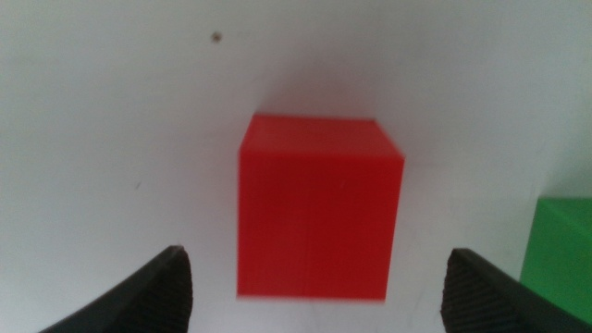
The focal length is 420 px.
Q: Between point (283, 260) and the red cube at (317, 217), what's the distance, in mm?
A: 19 millimeters
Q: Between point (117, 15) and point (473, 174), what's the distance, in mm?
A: 155 millimeters
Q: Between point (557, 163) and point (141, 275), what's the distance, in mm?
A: 169 millimeters
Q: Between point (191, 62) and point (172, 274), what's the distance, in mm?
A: 89 millimeters
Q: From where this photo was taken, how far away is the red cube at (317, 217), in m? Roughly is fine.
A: 0.13 meters
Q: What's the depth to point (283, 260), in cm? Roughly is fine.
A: 14 centimeters
